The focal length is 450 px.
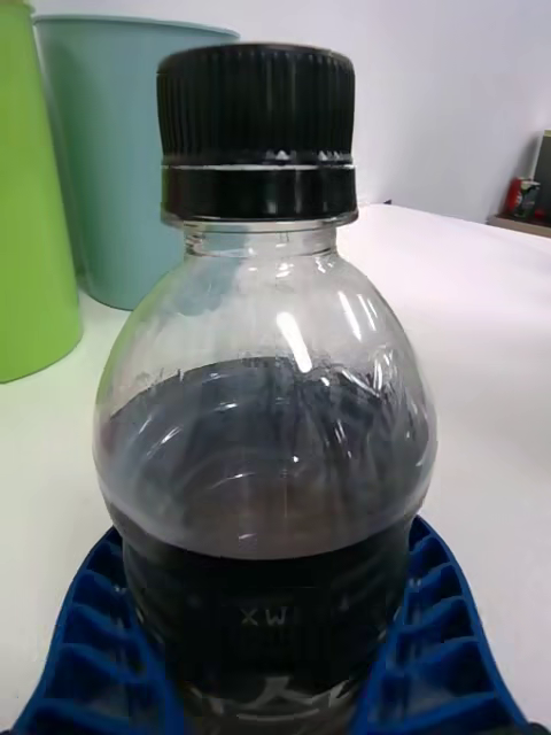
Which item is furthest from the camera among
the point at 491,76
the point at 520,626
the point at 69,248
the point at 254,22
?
the point at 491,76

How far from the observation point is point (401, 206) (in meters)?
0.916

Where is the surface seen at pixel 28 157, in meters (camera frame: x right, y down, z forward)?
(-0.154, -0.133, 0.280)

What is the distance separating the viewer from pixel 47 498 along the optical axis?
231 mm

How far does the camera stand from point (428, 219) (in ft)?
2.535

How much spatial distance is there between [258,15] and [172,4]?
0.118 meters

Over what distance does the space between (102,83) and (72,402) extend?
9.01 inches

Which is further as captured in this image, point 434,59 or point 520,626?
point 434,59

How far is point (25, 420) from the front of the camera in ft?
0.927

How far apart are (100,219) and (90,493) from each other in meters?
0.244

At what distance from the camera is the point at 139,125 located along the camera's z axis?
337mm

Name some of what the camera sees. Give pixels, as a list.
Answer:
- bottle (270, 402)

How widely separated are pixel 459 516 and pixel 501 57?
43.57 inches

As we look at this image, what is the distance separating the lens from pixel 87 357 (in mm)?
349

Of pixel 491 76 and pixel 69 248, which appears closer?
pixel 69 248

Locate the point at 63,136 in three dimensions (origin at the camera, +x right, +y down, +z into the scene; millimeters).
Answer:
(-166, -184, 353)

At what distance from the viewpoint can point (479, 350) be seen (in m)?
0.381

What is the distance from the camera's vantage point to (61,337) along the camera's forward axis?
0.341 m
